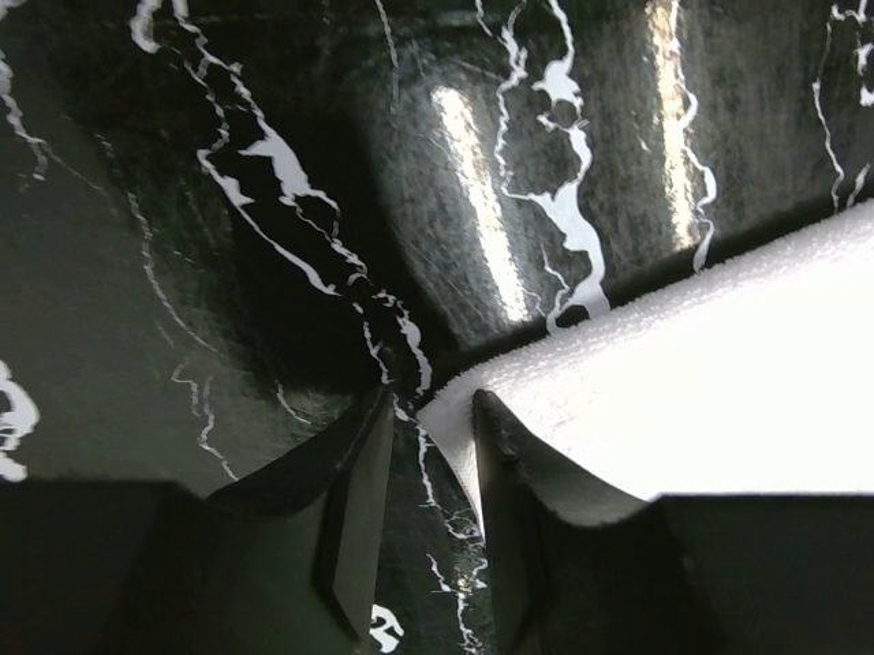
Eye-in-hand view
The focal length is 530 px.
* **end effector to the white towel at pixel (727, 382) axial:** 19mm.
* **the white towel offset left or right of the gripper:** Right 97mm.
